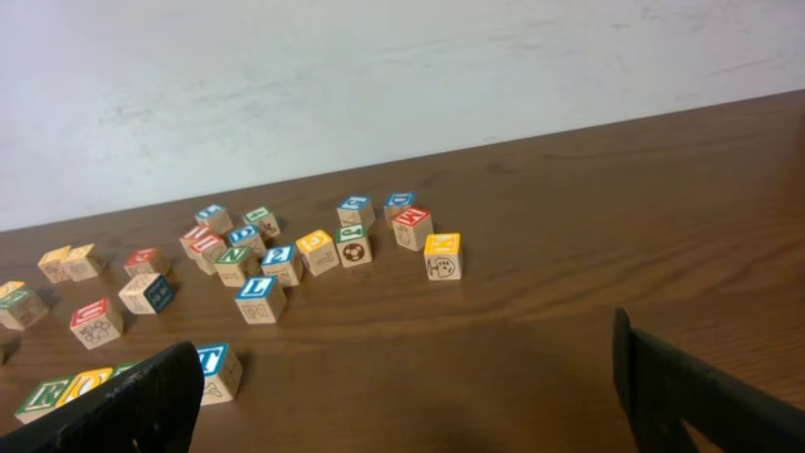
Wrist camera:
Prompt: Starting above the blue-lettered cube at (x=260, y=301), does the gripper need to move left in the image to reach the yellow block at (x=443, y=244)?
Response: no

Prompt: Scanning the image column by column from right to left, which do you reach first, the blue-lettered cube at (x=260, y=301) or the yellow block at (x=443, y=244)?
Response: the yellow block

